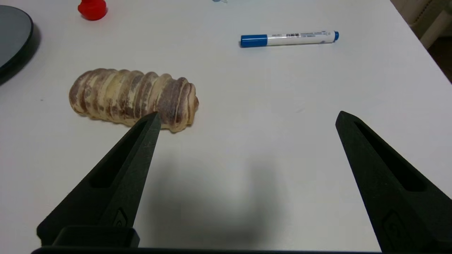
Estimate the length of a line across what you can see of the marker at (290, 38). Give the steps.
Physical size ≈ 15.1 cm
Edges: (240, 41), (338, 36)
Size in pixels = √((338 − 240)² + (41 − 36)²) = 98 px
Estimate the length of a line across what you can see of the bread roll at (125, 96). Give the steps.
Physical size ≈ 14.8 cm
Edges: (70, 89), (197, 106)
Size in pixels = √((197 − 70)² + (106 − 89)²) = 128 px
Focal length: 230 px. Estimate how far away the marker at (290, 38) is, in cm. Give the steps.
Distance = focal length × physical size ÷ size in pixels = 230 × 15.1 ÷ 98 = 35.4 cm
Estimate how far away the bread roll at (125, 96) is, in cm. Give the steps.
Distance = focal length × physical size ÷ size in pixels = 230 × 14.8 ÷ 128 = 26.6 cm
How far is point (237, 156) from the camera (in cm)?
25.1
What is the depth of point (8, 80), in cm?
32.7
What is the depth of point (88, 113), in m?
0.270
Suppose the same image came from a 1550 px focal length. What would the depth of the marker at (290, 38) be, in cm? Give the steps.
Distance = focal length × physical size ÷ size in pixels = 1550 × 15.1 ÷ 98 = 238.8 cm
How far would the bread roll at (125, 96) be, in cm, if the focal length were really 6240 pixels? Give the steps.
Distance = focal length × physical size ÷ size in pixels = 6240 × 14.8 ÷ 128 = 721.5 cm
